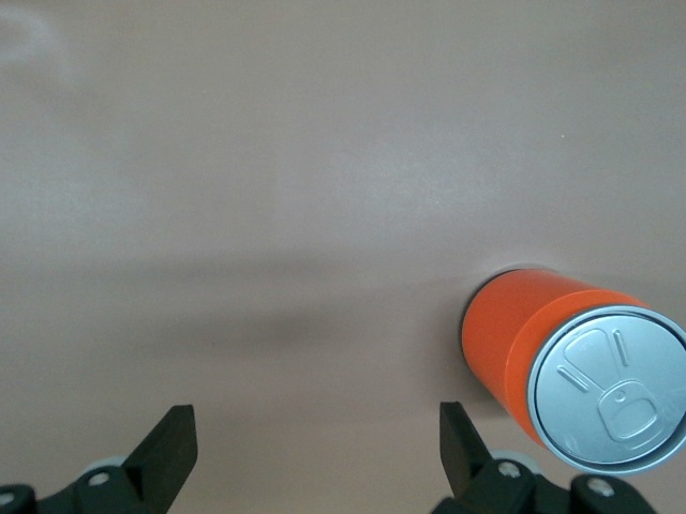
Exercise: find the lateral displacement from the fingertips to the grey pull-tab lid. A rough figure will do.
right by 26 centimetres
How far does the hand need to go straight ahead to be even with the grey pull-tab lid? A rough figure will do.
21 centimetres
